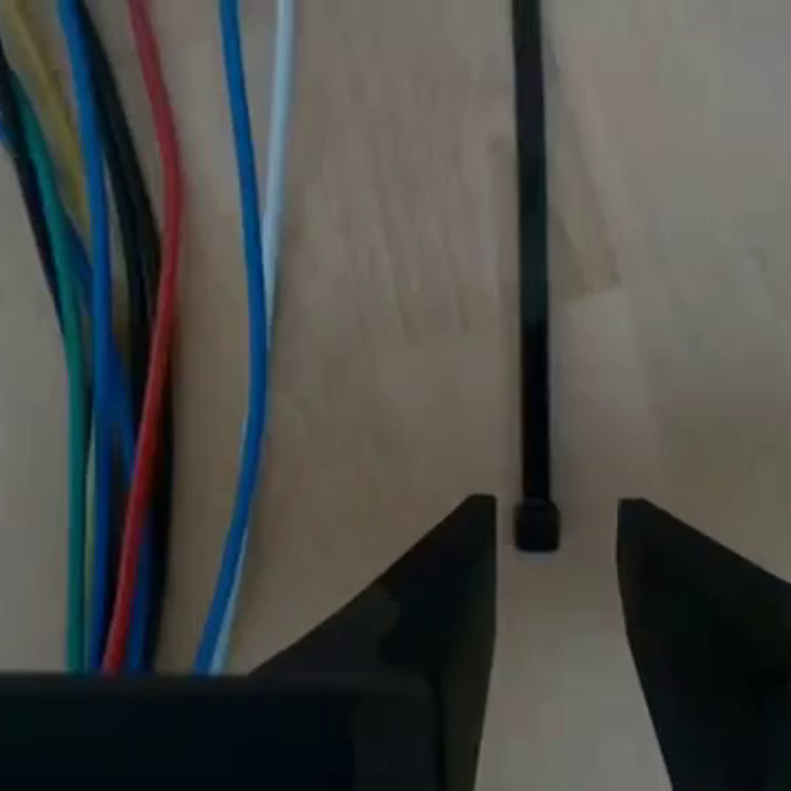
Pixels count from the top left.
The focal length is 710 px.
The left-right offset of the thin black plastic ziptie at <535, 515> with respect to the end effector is 0.004 m left.
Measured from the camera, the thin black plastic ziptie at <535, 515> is 0.114 m away.
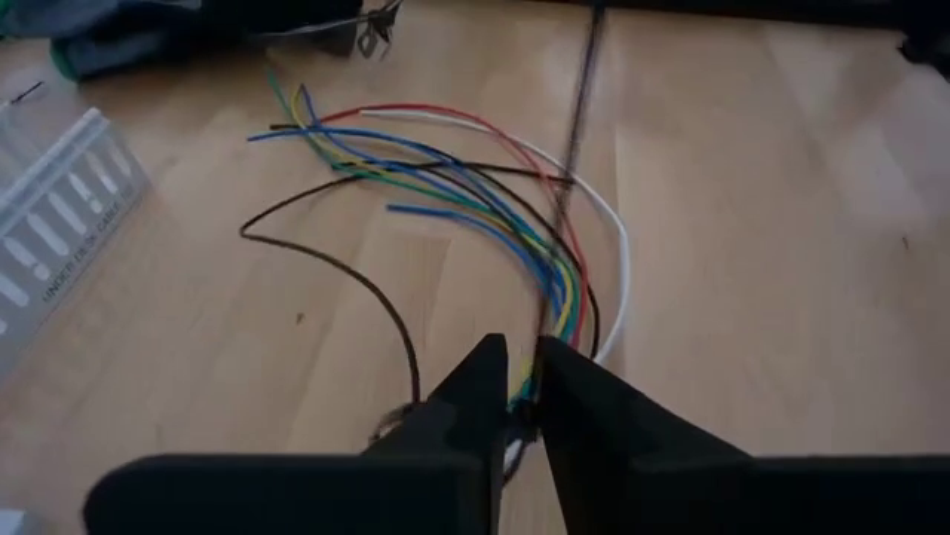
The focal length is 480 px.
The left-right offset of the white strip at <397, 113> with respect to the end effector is 0.065 m left.
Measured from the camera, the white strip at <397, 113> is 0.316 m away.
